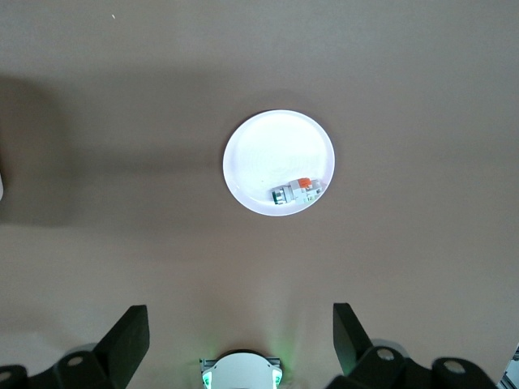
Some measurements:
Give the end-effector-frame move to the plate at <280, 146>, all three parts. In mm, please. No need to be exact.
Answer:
right: 45 mm, up: 100 mm and forward: 369 mm
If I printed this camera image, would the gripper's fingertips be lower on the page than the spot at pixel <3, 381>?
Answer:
no
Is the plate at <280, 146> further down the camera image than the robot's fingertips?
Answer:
no
